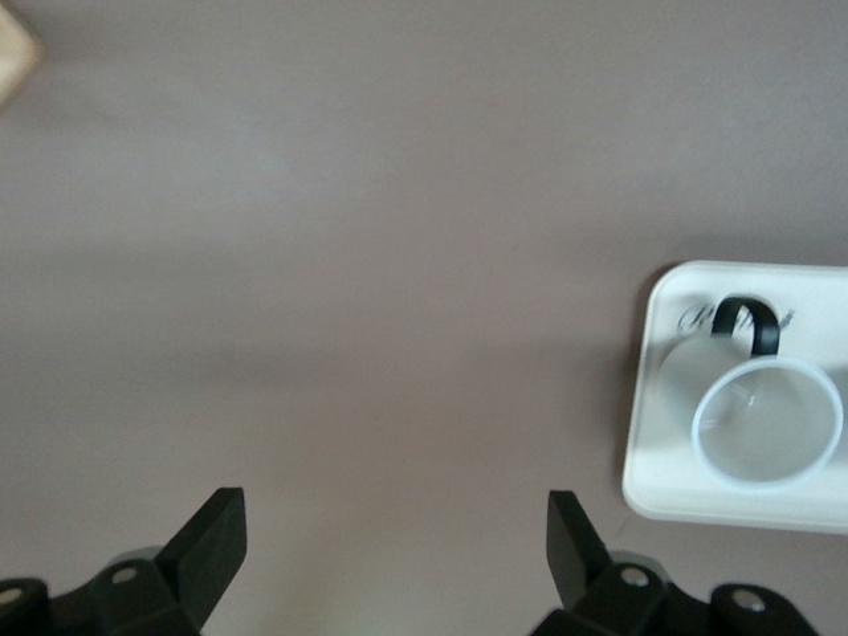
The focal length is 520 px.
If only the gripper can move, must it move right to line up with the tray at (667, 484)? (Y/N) Y
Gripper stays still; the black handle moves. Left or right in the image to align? left
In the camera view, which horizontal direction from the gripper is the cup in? right
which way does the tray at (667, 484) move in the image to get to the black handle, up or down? up
